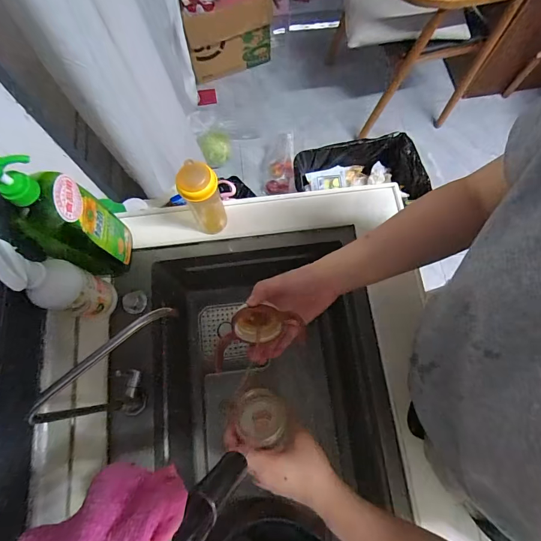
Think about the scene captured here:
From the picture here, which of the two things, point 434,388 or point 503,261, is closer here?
point 503,261

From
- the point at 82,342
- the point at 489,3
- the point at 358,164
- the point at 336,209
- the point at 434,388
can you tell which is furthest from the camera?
the point at 489,3

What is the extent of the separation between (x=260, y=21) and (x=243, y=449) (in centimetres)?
170.8

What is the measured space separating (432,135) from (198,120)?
1072mm

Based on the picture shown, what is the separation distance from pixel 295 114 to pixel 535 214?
1.563 meters

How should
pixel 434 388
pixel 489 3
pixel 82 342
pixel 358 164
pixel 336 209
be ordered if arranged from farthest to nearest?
pixel 489 3 → pixel 358 164 → pixel 336 209 → pixel 82 342 → pixel 434 388

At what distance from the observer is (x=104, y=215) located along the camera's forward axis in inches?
20.19

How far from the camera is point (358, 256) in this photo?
1.485ft

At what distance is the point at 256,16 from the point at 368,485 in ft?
5.663

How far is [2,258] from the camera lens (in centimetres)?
38.0

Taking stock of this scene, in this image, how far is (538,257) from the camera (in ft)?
0.774

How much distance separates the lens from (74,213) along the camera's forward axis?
1.406 feet

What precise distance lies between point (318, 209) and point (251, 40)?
4.373 feet

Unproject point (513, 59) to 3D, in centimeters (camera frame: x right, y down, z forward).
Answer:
(105.7, -91.8, 147.1)

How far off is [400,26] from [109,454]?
1.452m

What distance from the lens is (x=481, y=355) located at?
0.279m

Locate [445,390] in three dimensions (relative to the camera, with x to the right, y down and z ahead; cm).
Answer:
(17.8, 12.2, 34.4)

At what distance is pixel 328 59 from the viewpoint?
1.606 meters

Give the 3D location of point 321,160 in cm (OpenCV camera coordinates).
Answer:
(12.3, -26.3, 80.9)

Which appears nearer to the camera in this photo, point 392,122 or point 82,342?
point 82,342

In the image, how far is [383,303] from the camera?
1.978 ft

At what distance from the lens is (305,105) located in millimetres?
1646

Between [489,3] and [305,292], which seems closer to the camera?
[305,292]
